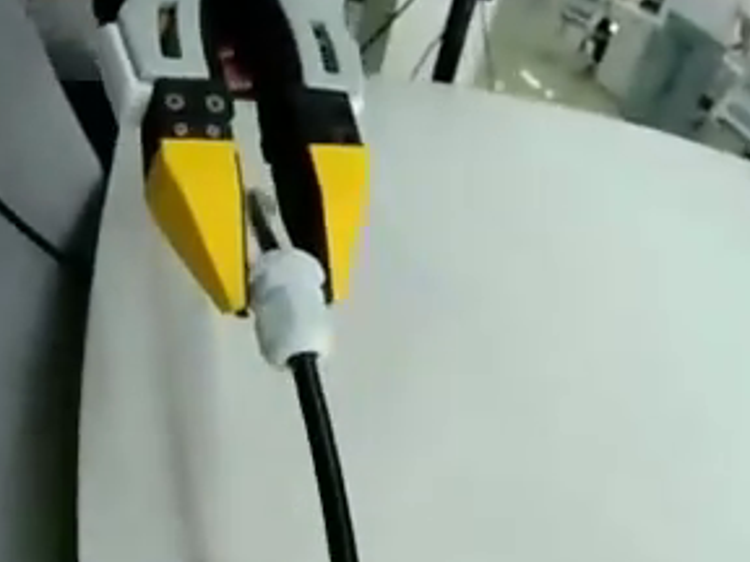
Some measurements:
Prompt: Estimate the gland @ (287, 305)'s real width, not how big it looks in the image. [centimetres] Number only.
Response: 1.9

